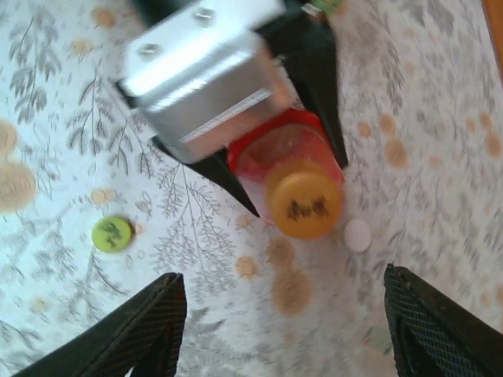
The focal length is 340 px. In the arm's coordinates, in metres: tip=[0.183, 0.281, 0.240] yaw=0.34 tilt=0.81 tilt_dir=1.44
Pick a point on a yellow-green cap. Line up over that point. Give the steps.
Yellow-green cap: at (112, 233)
Going straight down, the gripper lands at: (174, 265)
Gap right in the image ≈ -0.052 m
Gap up in the image ≈ 0.027 m
Image right, in the arm's axes = (cos(yaw), sin(yaw)) = (cos(0.34), sin(0.34)) = (0.943, 0.333)
Image up, in the arm's axes = (-sin(yaw), cos(yaw)) = (-0.333, 0.943)
Move = gap right · image right + gap up · image up = -0.052 · (0.943, 0.333) + 0.027 · (-0.333, 0.943) = (-0.058, 0.008) m
Goal = tip + move = (0.183, 0.281) + (-0.058, 0.008) = (0.125, 0.289) m
Distance to move = √((-0.058)² + 0.008²) = 0.059 m
Lined up before moving (within 0.02 m)? 0.059 ≥ 0.02, so no
